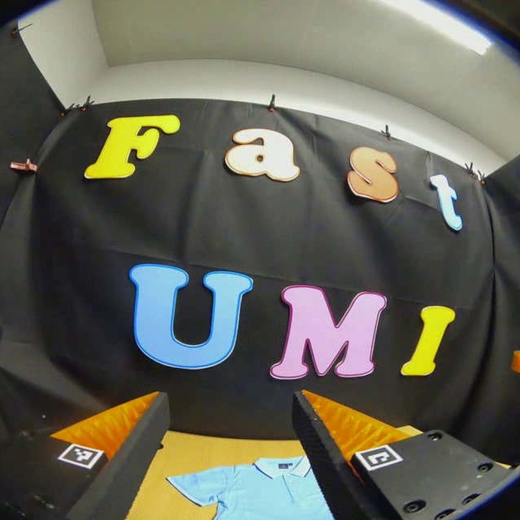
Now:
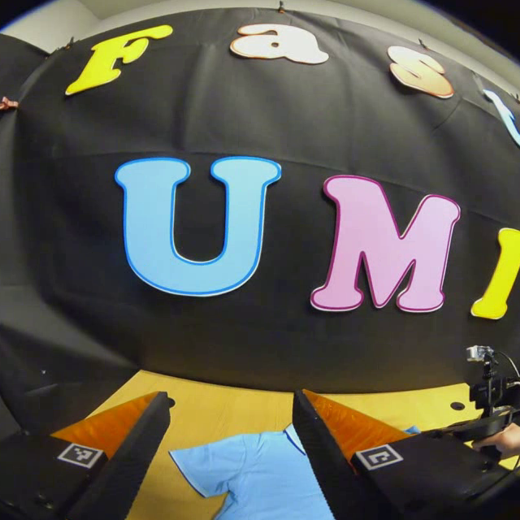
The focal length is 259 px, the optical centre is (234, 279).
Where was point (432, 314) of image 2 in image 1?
[366, 377]
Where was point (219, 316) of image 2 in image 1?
[201, 382]
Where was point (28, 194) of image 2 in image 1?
[46, 266]
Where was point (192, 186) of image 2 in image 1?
[188, 290]
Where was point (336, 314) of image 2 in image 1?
[289, 381]
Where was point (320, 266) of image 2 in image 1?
[277, 348]
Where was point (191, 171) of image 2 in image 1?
[189, 279]
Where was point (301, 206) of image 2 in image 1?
[265, 307]
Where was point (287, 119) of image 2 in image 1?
[260, 241]
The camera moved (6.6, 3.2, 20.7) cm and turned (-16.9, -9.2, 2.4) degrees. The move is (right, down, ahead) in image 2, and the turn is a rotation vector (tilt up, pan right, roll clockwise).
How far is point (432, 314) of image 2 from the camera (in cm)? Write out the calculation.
Same point in image 1: (366, 377)
Lens distortion: too large to triangulate
Depth by eye ≈ 48.9 cm
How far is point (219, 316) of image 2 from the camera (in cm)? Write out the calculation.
Same point in image 1: (201, 382)
Lens distortion: too large to triangulate
Depth by eye ≈ 55.3 cm
